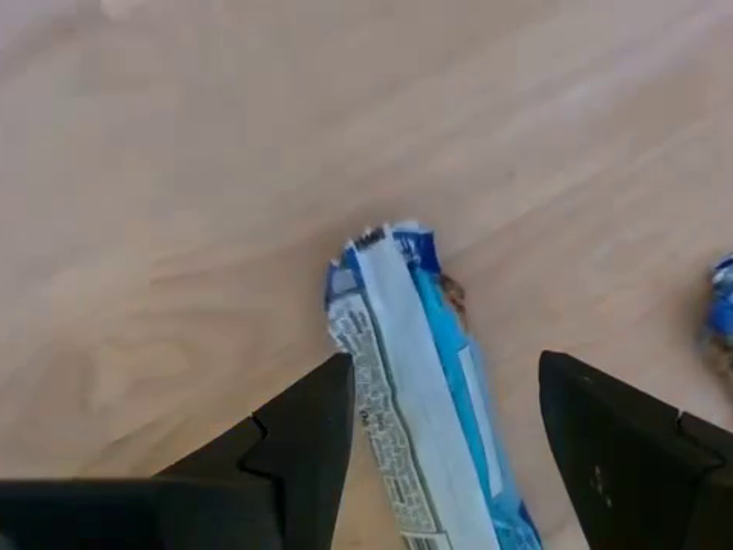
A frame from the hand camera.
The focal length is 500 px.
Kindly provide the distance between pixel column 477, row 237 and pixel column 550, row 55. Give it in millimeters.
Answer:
58 mm
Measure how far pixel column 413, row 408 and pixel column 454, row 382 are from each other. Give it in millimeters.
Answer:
14 mm
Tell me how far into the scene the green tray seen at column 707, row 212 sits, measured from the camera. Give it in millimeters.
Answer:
no green tray in view
